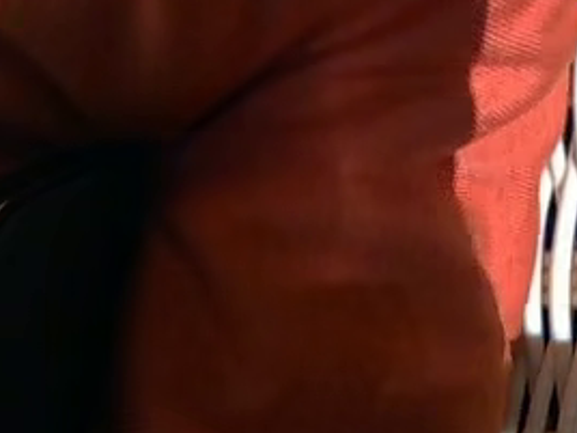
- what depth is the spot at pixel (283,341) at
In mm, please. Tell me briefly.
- About 88 millimetres.
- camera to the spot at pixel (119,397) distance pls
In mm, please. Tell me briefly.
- Approximately 96 millimetres.
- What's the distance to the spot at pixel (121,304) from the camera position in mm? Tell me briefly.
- Approximately 101 millimetres.
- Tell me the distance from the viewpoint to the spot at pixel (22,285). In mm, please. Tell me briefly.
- About 85 millimetres.
